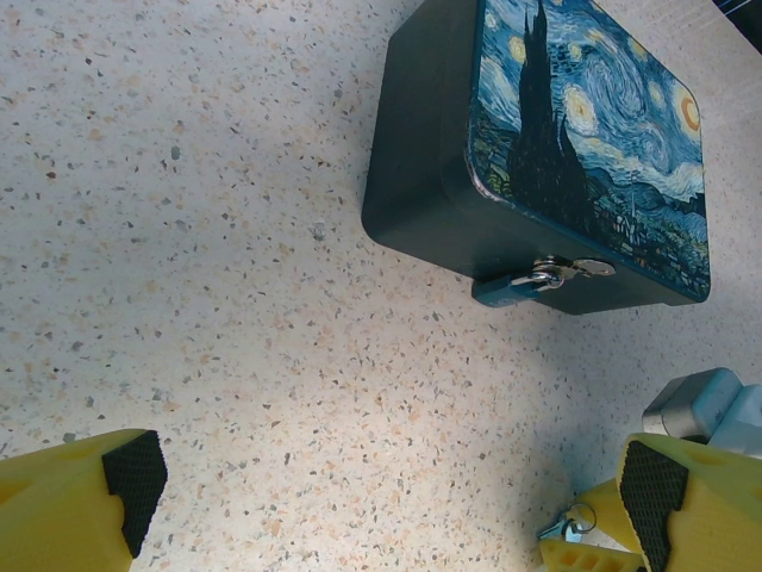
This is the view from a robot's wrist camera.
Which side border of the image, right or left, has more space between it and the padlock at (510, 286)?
left

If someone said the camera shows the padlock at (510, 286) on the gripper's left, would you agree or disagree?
disagree

